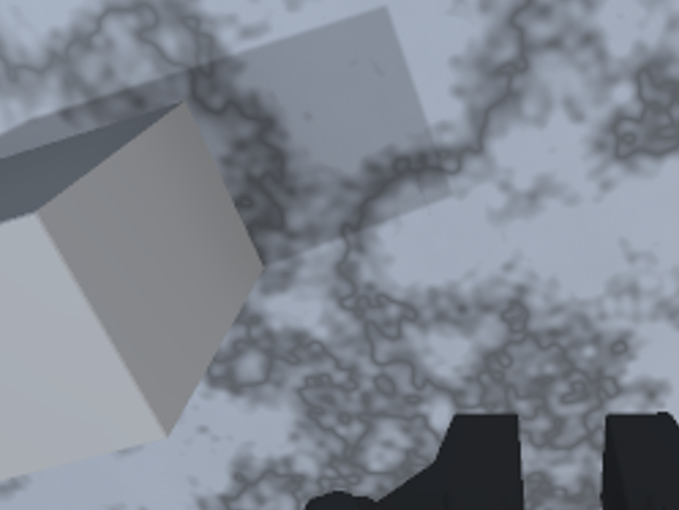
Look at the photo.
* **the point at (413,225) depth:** 232 mm
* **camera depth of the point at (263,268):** 246 mm
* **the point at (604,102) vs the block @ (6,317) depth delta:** 34 mm
